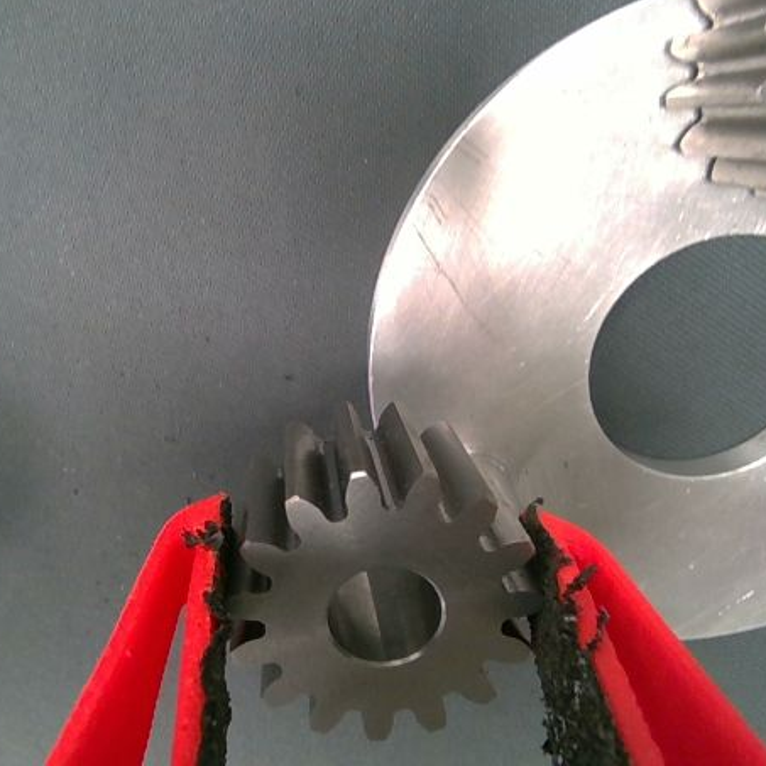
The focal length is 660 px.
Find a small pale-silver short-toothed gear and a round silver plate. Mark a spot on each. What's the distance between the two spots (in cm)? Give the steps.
Small pale-silver short-toothed gear: at (379, 589), depth ~ 9.5 cm
Round silver plate: at (563, 190), depth ~ 11.7 cm
Difference in the image plane ~ 7.3 cm
Depth difference = 11.7 - 9.5 = 2.2 cm
Total distance = sqrt(difference in the image plane**2 + depth difference**2) = sqrt(7.3**2 + 2.2**2) = 7.6 cm
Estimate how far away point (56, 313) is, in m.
0.133
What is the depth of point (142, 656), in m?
0.068
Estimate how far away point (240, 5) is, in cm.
11.5
